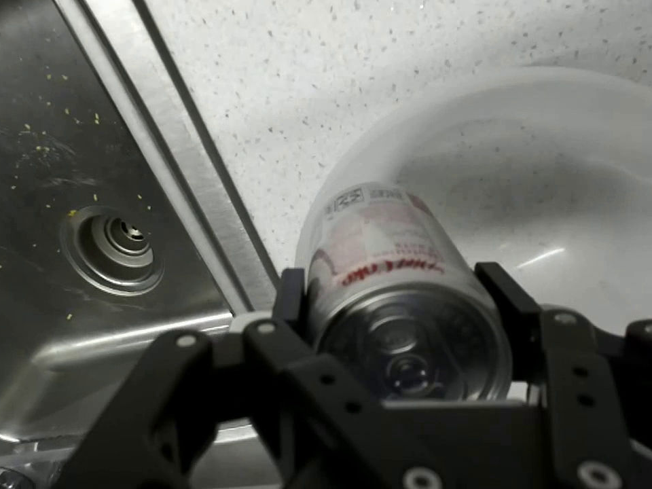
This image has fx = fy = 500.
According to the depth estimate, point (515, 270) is 33.2cm from the camera.
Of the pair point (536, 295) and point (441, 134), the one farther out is point (536, 295).
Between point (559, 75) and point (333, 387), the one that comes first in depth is point (333, 387).
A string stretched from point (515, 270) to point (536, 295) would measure 2.5cm.
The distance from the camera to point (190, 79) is 28.7cm.
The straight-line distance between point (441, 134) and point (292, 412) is 22.4cm.
